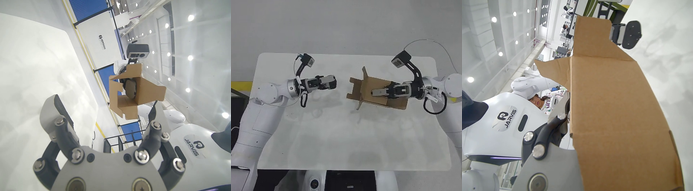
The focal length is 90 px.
Q1. How much distance separates the camera from the carton at 144,89?
A1. 22 cm

Q2. how far is the carton at 144,89 from the point at 158,75 in real life
A2. 636 cm

Q3. What distance separates the point at 181,84 from the point at 121,54?
A3. 347 cm

Q4. What distance is there between the point at 113,126 and the point at 45,161?
A4. 350 cm

Q5. How far apart, point to point, are the point at 56,39 and the point at 202,113?
A5. 532 cm

Q6. What is the distance between the camera and the point at 121,54?
A6. 276 cm

Q7. So which is further, the point at 181,84 or the point at 56,39?
A7. The point at 181,84

